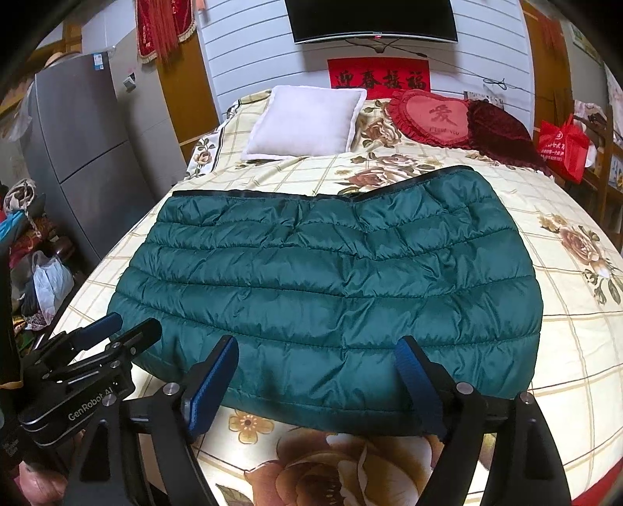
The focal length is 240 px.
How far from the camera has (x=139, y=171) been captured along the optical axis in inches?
42.47

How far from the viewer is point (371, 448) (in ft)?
0.549

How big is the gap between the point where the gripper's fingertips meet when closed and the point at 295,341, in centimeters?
4.6

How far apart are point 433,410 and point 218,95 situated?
5.085 ft

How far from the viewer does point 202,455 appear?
0.174 metres

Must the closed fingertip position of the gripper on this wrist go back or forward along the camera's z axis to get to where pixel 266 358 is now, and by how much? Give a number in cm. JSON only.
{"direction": "forward", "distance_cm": 3.8}

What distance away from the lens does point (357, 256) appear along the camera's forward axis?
0.218m

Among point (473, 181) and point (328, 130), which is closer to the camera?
point (473, 181)

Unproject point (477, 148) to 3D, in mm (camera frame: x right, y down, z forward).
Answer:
(746, -572, 796)

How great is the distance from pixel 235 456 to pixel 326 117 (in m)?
0.977

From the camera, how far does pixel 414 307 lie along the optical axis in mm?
169

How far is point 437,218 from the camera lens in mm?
212

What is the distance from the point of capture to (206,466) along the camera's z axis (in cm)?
16.3

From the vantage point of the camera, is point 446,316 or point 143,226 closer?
point 446,316

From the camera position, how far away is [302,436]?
0.611ft

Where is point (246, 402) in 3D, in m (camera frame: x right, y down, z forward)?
(-0.055, 0.105, 0.172)

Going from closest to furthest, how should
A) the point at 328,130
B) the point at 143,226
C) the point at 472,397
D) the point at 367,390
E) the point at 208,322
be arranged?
the point at 472,397 < the point at 367,390 < the point at 208,322 < the point at 143,226 < the point at 328,130

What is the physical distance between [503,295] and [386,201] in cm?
16.0

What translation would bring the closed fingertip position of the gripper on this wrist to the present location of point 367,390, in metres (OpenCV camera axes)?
(0.035, 0.042, 0.017)

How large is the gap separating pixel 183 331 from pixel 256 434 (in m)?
0.120

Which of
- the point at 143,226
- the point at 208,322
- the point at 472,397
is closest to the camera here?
the point at 472,397

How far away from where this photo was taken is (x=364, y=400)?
14.5 centimetres

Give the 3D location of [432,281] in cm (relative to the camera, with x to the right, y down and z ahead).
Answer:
(9.8, 0.6, 18.2)

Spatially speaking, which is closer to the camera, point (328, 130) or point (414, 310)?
point (414, 310)

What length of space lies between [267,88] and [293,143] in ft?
1.884

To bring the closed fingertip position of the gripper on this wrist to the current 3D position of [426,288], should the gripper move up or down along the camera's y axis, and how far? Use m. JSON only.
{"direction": "up", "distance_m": 0.025}

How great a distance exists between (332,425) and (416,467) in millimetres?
90
